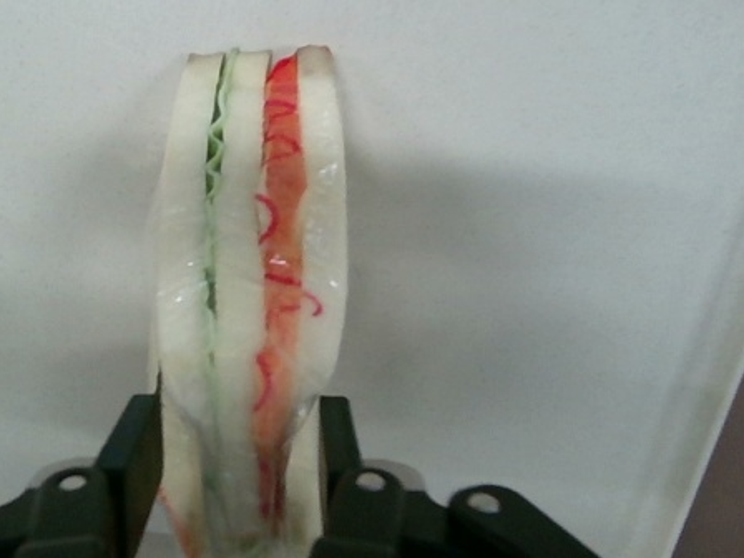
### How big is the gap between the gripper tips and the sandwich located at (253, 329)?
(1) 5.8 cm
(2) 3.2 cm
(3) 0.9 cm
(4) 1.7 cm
2

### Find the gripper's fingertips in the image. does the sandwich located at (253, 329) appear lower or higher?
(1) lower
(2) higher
2

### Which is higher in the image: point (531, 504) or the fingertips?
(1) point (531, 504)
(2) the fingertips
2

